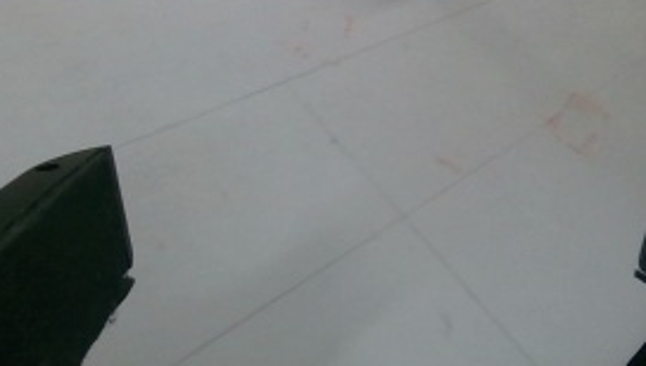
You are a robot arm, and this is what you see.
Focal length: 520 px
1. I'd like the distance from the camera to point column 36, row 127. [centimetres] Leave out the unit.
22.1
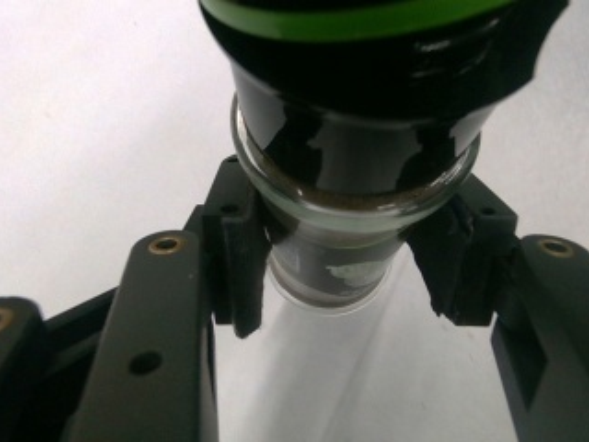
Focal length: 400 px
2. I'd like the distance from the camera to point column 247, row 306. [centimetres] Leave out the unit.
7.5
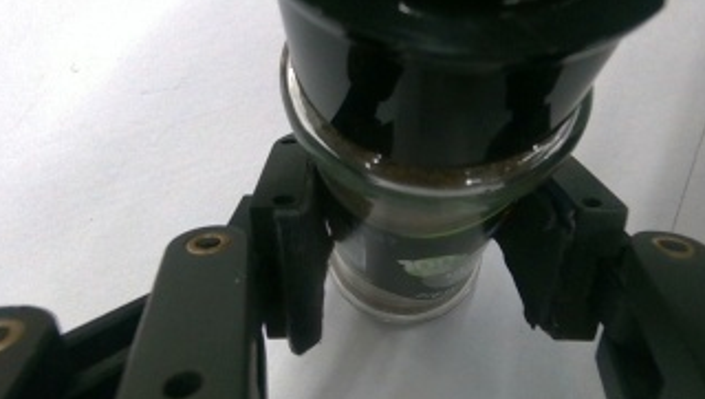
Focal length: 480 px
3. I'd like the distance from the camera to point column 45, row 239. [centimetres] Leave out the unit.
14.2
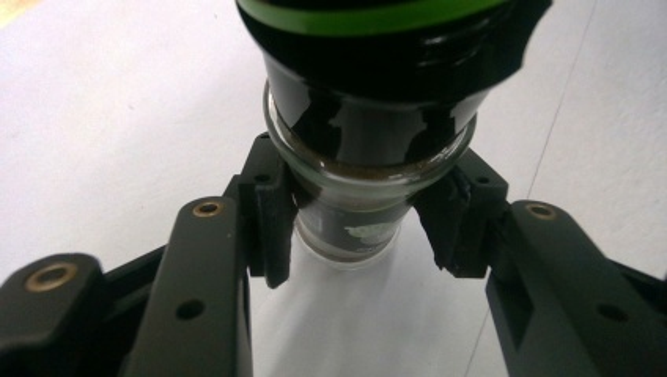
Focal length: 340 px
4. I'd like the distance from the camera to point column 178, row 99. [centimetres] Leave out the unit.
17.6
